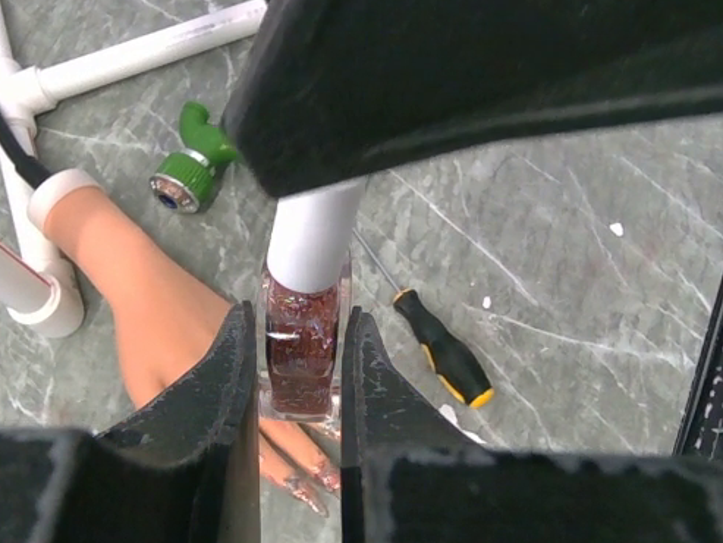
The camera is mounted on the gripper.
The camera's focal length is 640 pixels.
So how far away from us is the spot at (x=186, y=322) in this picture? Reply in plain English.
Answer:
The z-distance from the camera to the spot at (x=186, y=322) is 37.4 cm.
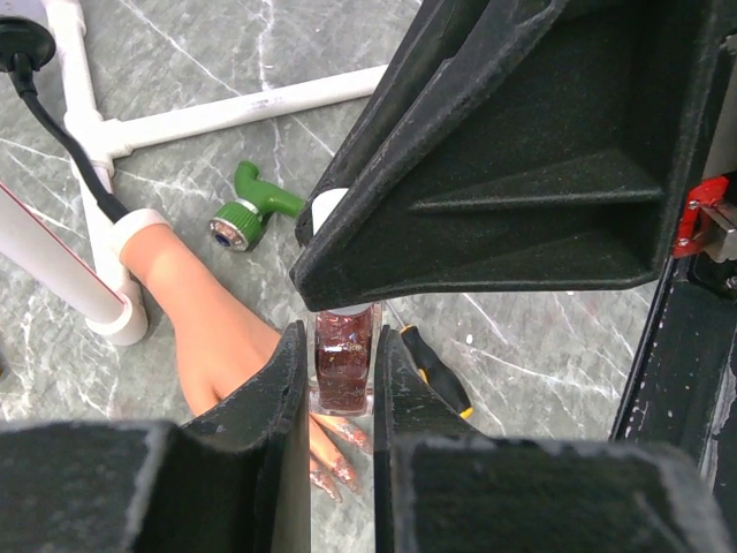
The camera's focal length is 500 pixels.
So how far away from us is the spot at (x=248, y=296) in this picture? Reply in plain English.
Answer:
The z-distance from the camera to the spot at (x=248, y=296) is 42.8 cm.
